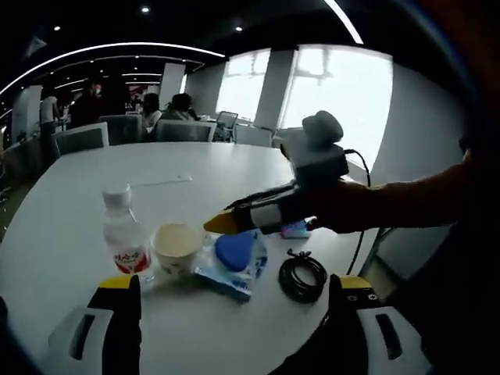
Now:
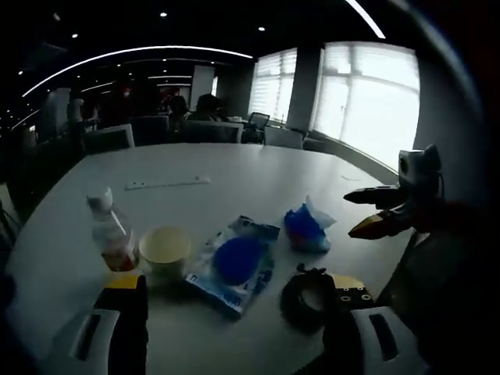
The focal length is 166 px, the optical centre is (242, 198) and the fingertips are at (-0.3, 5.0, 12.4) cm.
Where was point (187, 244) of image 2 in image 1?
[197, 237]
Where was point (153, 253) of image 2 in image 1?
[168, 248]
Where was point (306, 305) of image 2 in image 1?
[302, 283]
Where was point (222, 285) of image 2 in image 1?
[227, 273]
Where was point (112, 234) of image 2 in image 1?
[128, 231]
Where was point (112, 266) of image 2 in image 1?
[123, 267]
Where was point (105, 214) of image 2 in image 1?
[123, 211]
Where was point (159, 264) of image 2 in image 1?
[174, 258]
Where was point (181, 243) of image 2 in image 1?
[191, 236]
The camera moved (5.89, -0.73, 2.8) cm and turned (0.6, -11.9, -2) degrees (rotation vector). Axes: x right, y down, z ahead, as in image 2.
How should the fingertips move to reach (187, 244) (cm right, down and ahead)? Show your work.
Match in image 1: (197, 237)
Lens distortion: small
With the camera's turn undone = (197, 237) rotated by (-0.6, 11.9, 2) degrees = (231, 237)
Shift in x = 231 − 187 = 44 px
Pixels from centre = 231 − 242 = -11 px
Depth = (focal length × move right − pixels from centre × move ahead) ÷ shift = (166 × 5.89 − (-11) × 2.8) ÷ 44 = (977.74 − (-30.8)) ÷ 44 = 1008.54 ÷ 44 = 22.9 cm
Right of the camera ≈ -8.3 cm
Down from the camera ≈ 6.8 cm
Offset = (right, down, depth) − fingertips = (-8.3, 6.8, 22.9) − (-0.3, 5.0, 12.4) = (-8.0, 1.8, 10.5) cm
Would the fingertips close on that exact spot? no
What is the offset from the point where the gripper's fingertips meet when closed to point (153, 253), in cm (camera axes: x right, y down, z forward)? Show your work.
Match in image 1: (168, 248)
Lens distortion: too large to triangulate
Depth ≈ 20.2 cm
Right of the camera ≈ -12.7 cm
Down from the camera ≈ 7.8 cm
Offset = (right, down, depth) − fingertips = (-12.7, 7.8, 20.2) − (-0.3, 5.0, 12.4) = (-12.4, 2.8, 7.8) cm
Would the fingertips close on that exact spot? no
